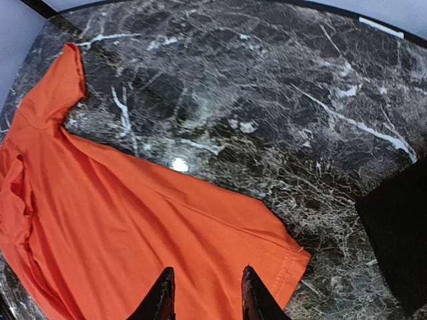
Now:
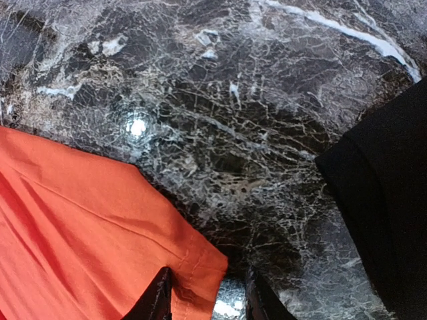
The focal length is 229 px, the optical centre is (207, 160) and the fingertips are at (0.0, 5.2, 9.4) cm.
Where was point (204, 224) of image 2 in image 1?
[296, 236]
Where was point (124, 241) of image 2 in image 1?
[252, 243]
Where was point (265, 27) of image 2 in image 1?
[336, 131]
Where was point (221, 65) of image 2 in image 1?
[313, 151]
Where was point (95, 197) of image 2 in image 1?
[234, 216]
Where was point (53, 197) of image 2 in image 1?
[195, 215]
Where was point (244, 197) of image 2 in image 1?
[318, 221]
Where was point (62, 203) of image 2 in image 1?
[204, 219]
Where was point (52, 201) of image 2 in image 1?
[194, 217]
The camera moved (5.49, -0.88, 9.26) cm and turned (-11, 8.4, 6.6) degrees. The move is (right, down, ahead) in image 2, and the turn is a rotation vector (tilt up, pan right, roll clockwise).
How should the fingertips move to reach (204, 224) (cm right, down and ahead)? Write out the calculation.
In image 1: (296, 236)
Lens distortion: too large to triangulate
Depth ≈ 10.3 cm
Right of the camera = (x - centre x) · depth / focal length = (204 - 207) · 10.3 / 229 = -0.1 cm
Down from the camera = (y - centre y) · depth / focal length = (224 - 160) · 10.3 / 229 = 2.9 cm
From the fingertips = (right, down, depth) - fingertips = (-0.1, 2.9, 10.3) - (0.0, 5.2, 9.4) = (-0.1, -2.3, 0.9) cm
Is that point where the fingertips would close? no
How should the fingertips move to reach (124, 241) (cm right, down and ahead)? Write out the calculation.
In image 1: (252, 243)
Lens distortion: too large to triangulate
Depth ≈ 10.5 cm
Right of the camera ≈ -4.2 cm
Down from the camera ≈ 4.1 cm
From the fingertips = (right, down, depth) - fingertips = (-4.2, 4.1, 10.5) - (0.0, 5.2, 9.4) = (-4.2, -1.1, 1.1) cm
Is that point where the fingertips would close? maybe
